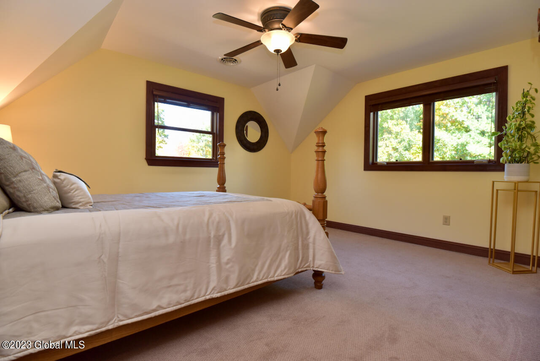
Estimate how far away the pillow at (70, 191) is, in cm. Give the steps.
Edges: (53, 171), (92, 206)
Actual span ≈ 28.7 cm
Span in pixels = sqrt((92 - 53)^2 + (206 - 171)^2) = 52 px
Focal length ≈ 260 px
Distance = focal length * actual span / span in pixels = 260 * 28.7 / 52 = 143.5 cm
